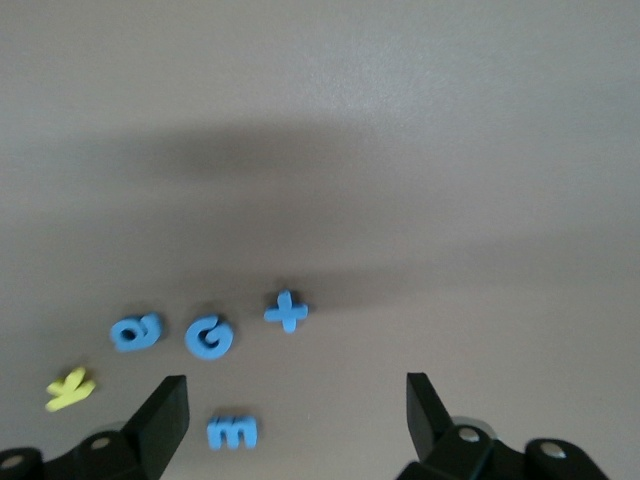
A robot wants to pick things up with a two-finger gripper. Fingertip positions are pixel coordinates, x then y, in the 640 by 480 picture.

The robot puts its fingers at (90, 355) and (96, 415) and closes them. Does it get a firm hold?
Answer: No

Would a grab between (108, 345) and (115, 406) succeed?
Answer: No

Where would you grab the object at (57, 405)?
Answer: [[51, 364], [85, 407]]

